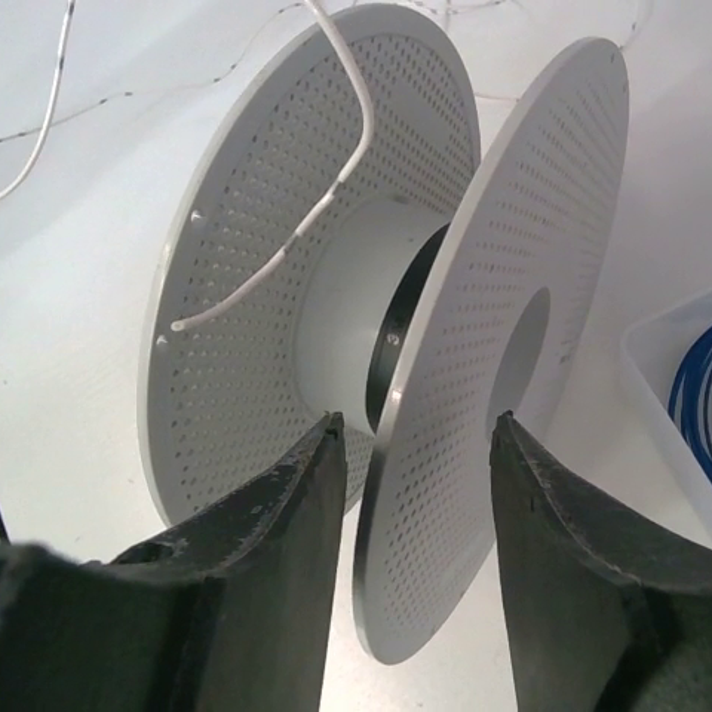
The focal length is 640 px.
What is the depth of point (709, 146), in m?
0.321
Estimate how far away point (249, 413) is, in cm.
17.4
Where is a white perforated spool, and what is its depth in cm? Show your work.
Location: (527, 238)
Opposite edges: (378, 657), (600, 41)
Size in pixels = √((600 − 378)² + (657 − 41)²) = 655 px
Actual size ≈ 15.4 cm
Distance from the camera = focal length × actual size ÷ size in pixels = 640 × 15.4 ÷ 655 = 15.0 cm
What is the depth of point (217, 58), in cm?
43.0
